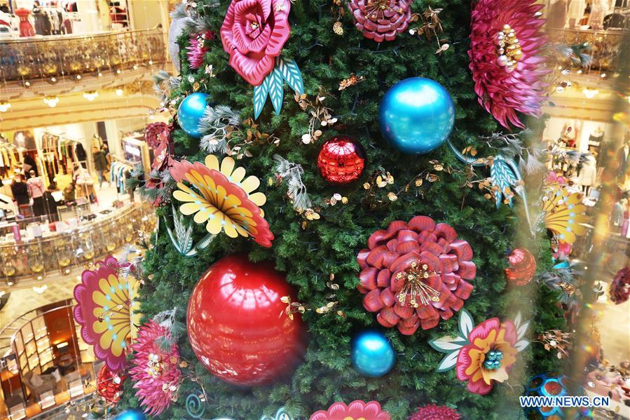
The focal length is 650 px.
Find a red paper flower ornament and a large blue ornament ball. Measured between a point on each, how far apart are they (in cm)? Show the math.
Red paper flower ornament: pixel (415, 273), depth ≈ 363.5 cm
Large blue ornament ball: pixel (416, 115), depth ≈ 340.8 cm
Offset across the image ≈ 85.4 cm
Depth offset = 363.5 − 340.8 = 22.7 cm
Straight-line distance = √(offset across the image² + depth offset²) = √(85.4² + 22.7²) = 88.4 cm
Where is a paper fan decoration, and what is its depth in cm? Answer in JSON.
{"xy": [106, 310], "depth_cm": 475.2}
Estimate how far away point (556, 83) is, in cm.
331.2
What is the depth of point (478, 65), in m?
3.62
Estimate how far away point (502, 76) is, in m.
3.60
